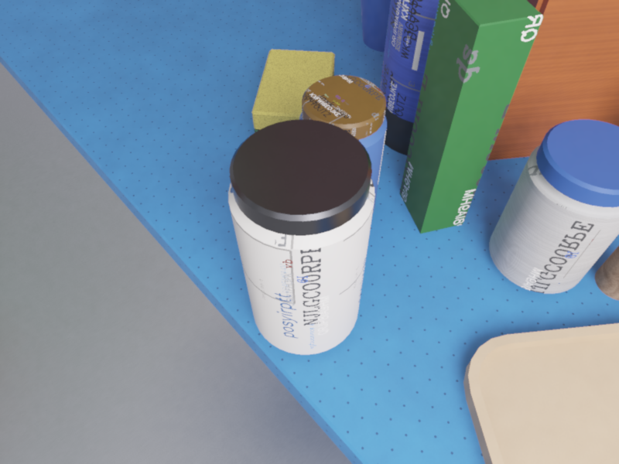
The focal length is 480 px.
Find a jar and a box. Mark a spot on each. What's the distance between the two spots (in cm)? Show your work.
Jar: at (561, 208), depth ≈ 29.3 cm
Box: at (463, 104), depth ≈ 29.5 cm
Offset in the image plane ≈ 8.7 cm
Depth offset = 29.5 - 29.3 = 0.2 cm
Distance = √(offset in the image plane² + depth offset²) = √(8.7² + 0.2²) = 8.7 cm
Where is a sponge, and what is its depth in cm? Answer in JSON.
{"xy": [288, 83], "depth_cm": 48.2}
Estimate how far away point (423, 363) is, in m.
0.331
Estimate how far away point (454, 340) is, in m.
0.341
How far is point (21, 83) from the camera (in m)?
0.560
